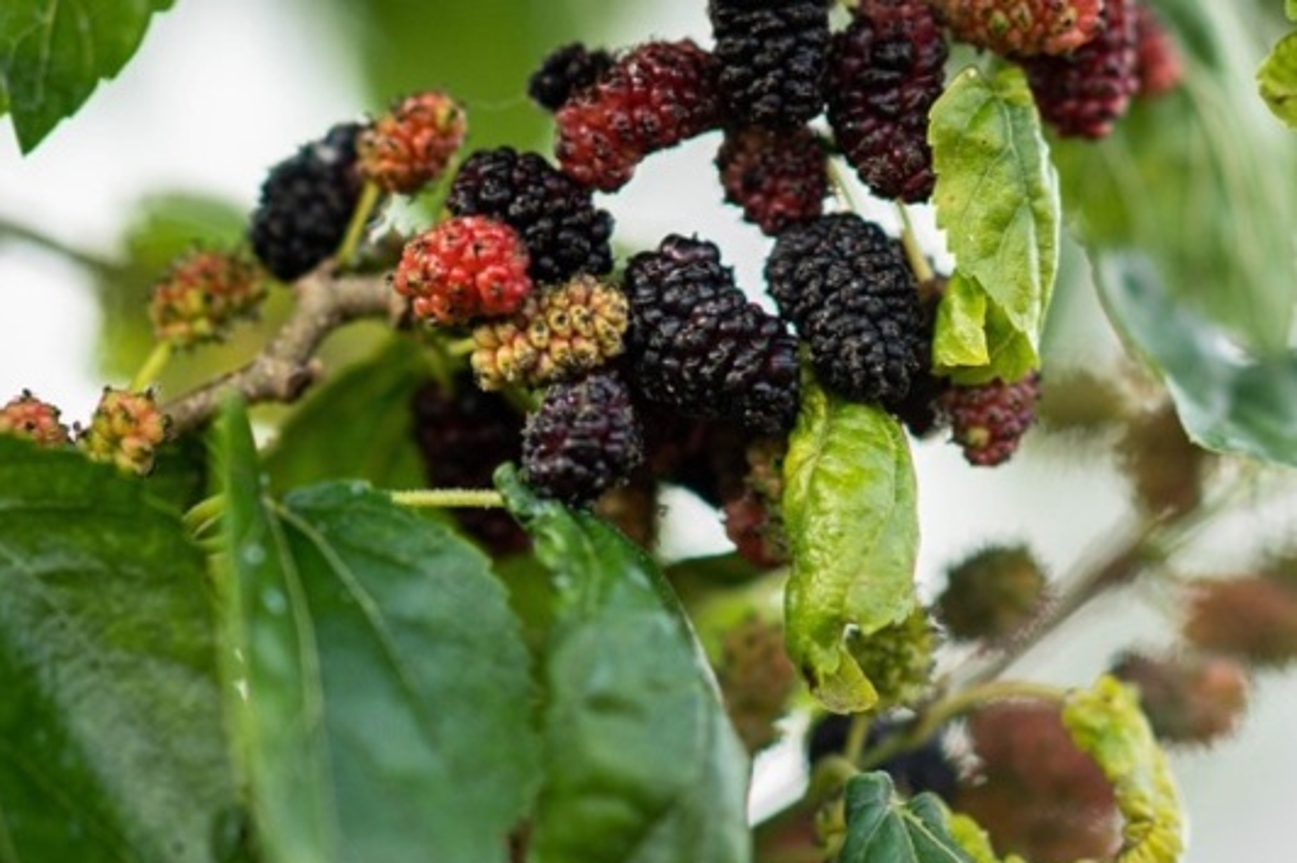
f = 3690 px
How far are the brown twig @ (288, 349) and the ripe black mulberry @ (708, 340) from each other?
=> 6.0 centimeters
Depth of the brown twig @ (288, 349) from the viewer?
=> 41.2 centimeters
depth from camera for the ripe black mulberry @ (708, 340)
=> 37.4 centimeters
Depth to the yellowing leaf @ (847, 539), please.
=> 36.5 centimeters
